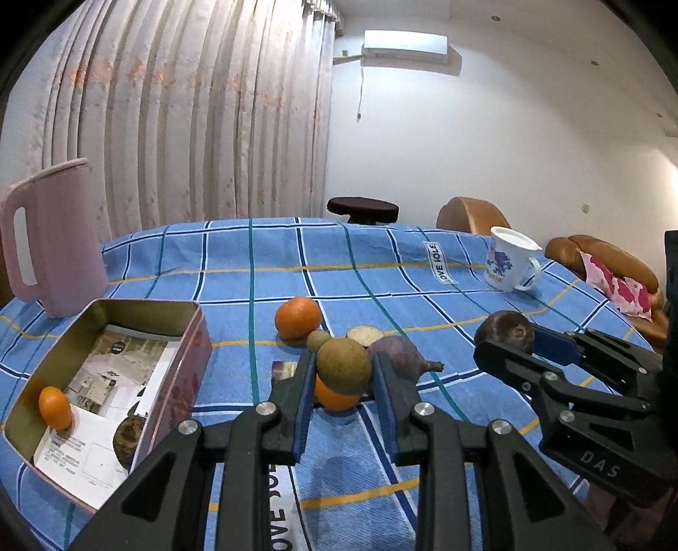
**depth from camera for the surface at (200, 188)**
112 centimeters

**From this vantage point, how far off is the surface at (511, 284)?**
40 centimeters

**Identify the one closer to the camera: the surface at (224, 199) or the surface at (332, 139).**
The surface at (224, 199)

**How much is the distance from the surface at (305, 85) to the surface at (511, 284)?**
219 centimeters

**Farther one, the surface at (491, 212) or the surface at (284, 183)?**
The surface at (284, 183)

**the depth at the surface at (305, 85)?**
164 centimeters

